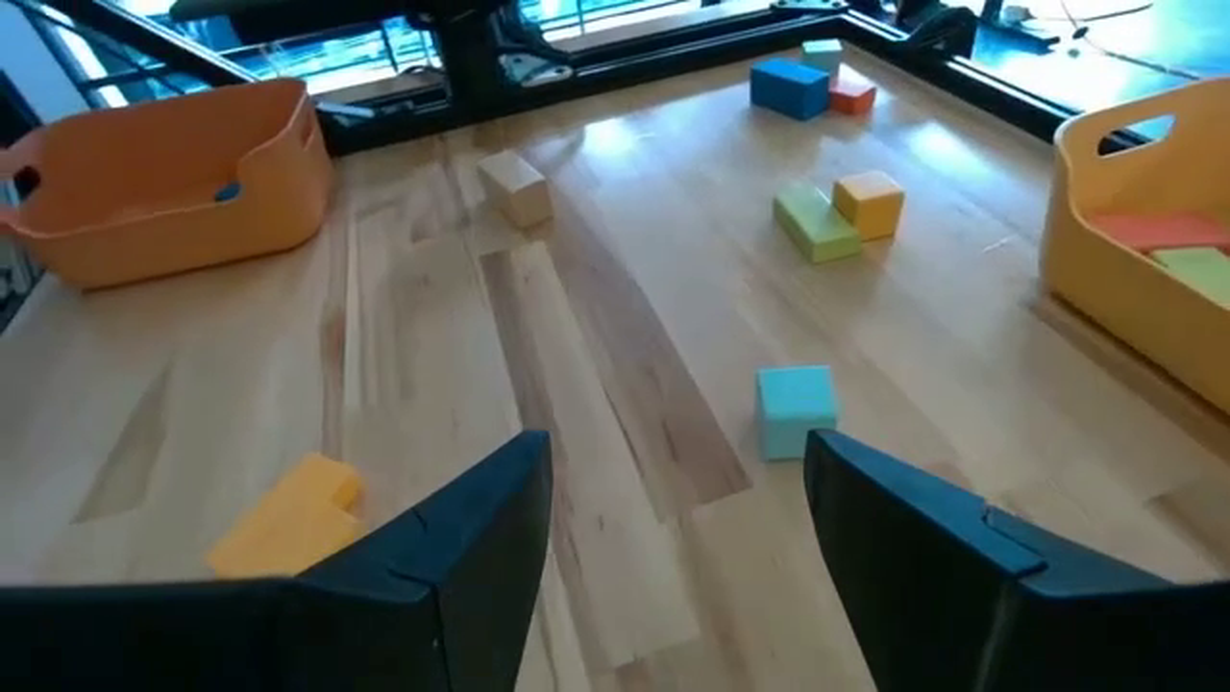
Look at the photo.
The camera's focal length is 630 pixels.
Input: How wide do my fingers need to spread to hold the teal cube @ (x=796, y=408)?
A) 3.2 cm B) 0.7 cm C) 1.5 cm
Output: A)
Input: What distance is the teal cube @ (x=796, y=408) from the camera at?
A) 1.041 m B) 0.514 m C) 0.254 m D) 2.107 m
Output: C)
